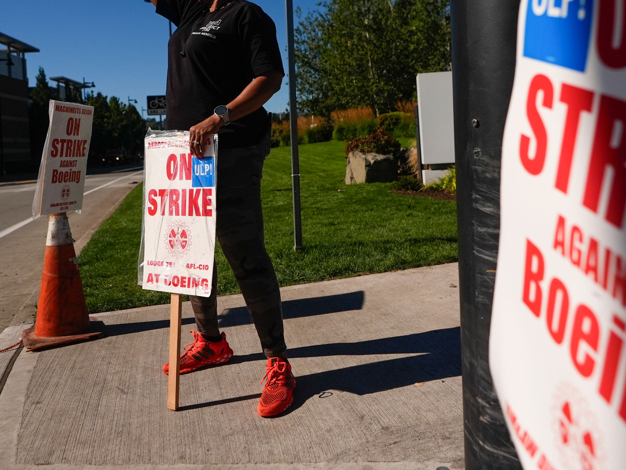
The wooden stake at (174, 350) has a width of 0.03m.
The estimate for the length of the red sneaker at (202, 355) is 0.29m.
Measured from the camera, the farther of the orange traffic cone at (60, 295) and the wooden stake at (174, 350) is the orange traffic cone.
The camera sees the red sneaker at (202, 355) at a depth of 3.11m.
